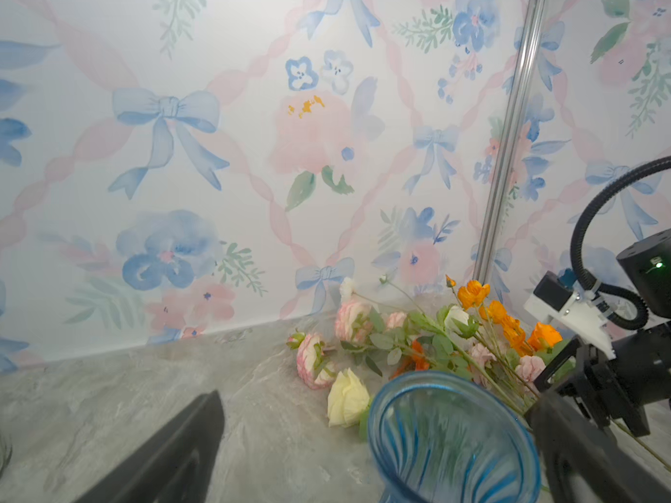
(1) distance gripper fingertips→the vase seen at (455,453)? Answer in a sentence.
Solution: The distance separating the vase seen at (455,453) from the fingertips is 16.6 centimetres.
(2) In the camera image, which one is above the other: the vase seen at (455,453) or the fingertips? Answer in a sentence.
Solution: The fingertips appear above the vase seen at (455,453) in the camera image.
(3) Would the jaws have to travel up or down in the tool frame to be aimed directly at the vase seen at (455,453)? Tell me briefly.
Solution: Go down.
